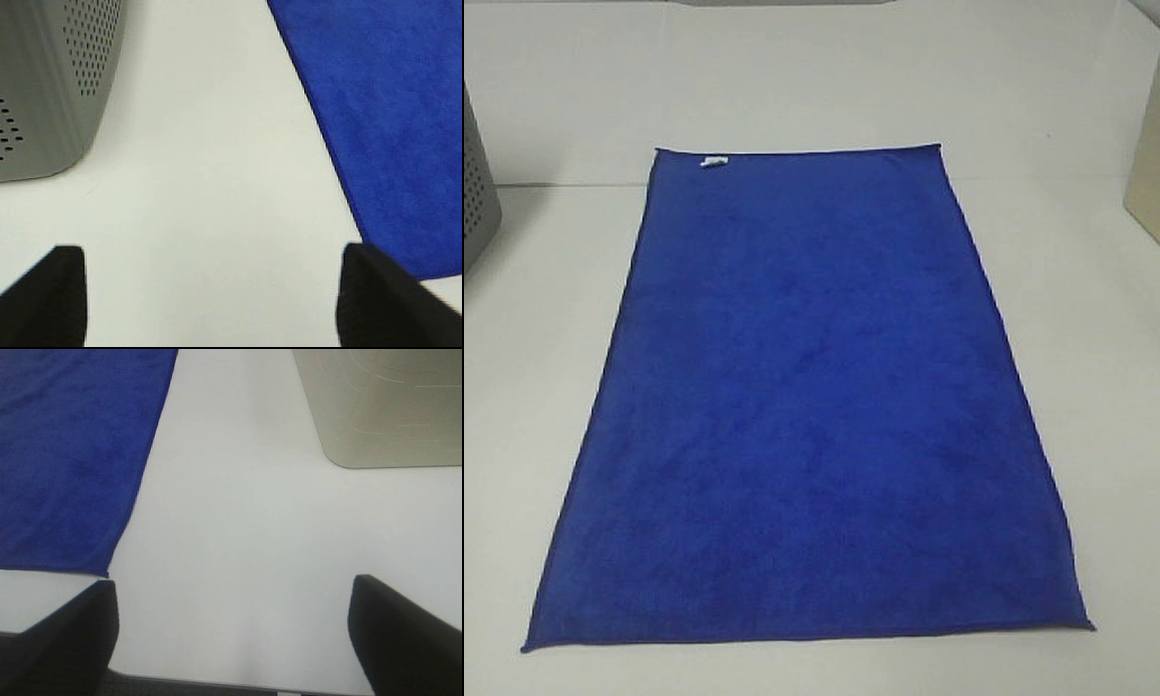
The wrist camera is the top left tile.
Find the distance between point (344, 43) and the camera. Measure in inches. 21.2
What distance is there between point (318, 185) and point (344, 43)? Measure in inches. 6.7
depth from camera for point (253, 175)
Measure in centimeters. 45.1
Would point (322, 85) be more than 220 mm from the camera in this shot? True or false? true
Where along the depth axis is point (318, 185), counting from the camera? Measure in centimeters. 44.3
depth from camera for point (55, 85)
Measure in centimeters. 38.2
